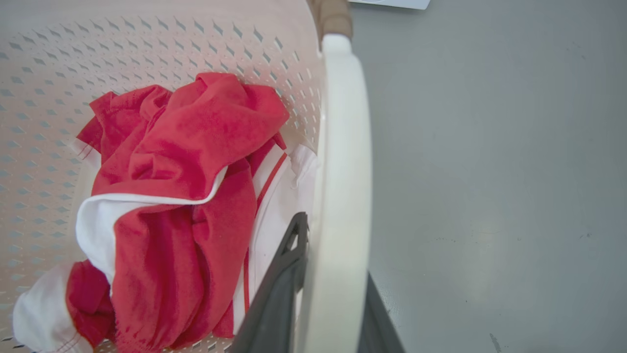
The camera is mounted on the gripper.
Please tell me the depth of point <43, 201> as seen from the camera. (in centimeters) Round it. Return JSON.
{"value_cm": 19}
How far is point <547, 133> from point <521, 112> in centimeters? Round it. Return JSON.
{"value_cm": 4}
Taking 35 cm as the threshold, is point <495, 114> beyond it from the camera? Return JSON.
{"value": false}
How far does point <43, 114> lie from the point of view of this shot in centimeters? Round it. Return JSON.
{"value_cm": 18}
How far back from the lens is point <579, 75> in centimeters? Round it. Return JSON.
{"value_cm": 26}
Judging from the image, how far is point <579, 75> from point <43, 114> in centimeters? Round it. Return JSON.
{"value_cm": 53}
